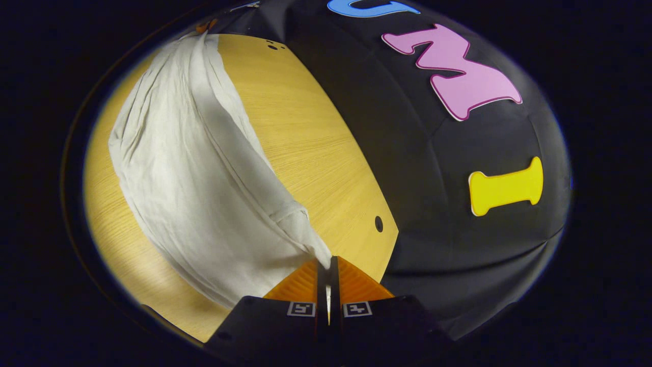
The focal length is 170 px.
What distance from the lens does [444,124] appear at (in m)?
0.32

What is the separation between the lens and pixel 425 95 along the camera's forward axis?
1.015 ft

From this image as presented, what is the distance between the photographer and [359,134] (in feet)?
1.72

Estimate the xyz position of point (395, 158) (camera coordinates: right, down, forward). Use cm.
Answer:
(21.7, -10.5, 48.4)

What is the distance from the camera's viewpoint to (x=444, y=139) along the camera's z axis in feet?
1.14

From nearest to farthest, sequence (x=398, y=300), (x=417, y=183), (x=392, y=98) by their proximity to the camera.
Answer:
(x=398, y=300), (x=392, y=98), (x=417, y=183)

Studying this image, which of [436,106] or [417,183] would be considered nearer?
[436,106]

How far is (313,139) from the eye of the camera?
387 millimetres

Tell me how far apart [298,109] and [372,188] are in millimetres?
359

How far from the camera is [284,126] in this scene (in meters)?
0.33

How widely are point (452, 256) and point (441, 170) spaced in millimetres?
390

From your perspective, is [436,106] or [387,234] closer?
[436,106]

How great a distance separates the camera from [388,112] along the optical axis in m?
0.41

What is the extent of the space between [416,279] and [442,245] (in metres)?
0.18

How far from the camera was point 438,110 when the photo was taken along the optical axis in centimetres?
31.3

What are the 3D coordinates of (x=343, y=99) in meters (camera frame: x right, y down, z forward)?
(0.056, -0.338, 0.478)

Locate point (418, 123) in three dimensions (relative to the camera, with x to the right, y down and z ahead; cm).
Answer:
(25.6, -20.4, 37.1)

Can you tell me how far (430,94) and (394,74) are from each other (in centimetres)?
12.0

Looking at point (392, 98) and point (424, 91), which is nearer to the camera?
point (424, 91)

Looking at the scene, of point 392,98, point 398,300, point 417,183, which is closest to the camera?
point 398,300

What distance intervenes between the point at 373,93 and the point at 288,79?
10.89 inches

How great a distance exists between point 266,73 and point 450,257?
3.162ft

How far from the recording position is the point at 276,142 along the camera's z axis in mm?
298
